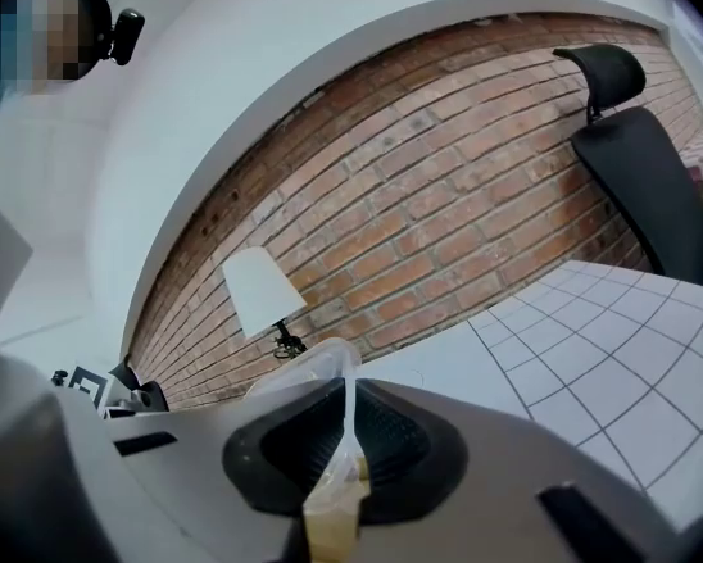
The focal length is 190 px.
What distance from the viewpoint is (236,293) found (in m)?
0.385

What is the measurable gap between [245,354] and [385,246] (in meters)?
0.627

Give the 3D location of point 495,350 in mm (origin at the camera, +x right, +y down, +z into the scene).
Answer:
(231, 109, 259)

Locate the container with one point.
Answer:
[312, 373]

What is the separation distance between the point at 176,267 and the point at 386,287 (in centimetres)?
90.6

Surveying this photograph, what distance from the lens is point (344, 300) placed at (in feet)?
1.648

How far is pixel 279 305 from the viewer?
14.88 inches

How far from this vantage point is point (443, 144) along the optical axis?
0.375 m

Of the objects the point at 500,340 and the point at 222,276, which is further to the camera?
the point at 222,276

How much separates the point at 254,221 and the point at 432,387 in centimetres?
61.2

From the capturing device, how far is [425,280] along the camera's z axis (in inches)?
17.30

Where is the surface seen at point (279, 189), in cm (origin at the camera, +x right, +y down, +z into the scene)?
(-20.3, -26.2, 50.1)

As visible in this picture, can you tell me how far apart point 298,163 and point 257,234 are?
0.237 m

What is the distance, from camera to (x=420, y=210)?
1.371 feet

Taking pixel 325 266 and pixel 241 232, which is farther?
pixel 241 232

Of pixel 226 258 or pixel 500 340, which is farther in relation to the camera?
pixel 226 258

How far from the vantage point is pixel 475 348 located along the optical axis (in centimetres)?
29.8

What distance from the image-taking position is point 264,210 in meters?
0.524
